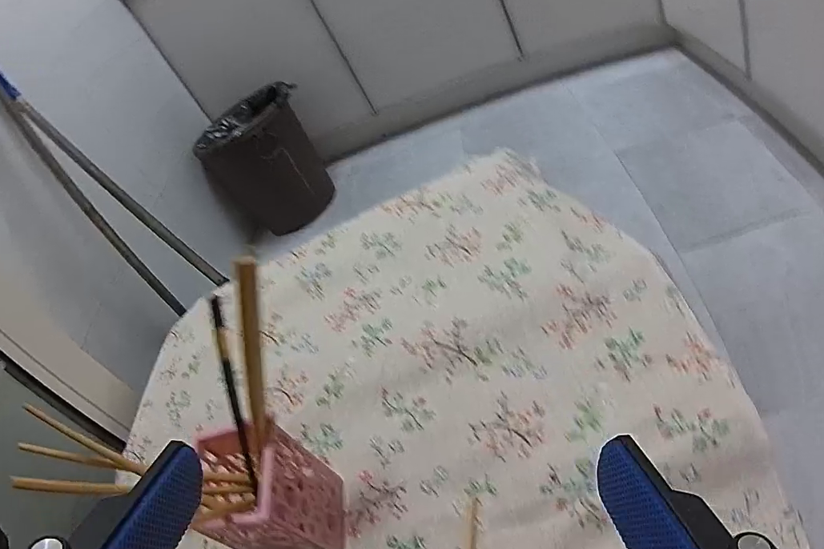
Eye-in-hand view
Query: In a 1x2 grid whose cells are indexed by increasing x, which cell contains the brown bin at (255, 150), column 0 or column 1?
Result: Column 0
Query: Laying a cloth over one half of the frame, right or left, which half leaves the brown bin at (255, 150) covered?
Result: Left
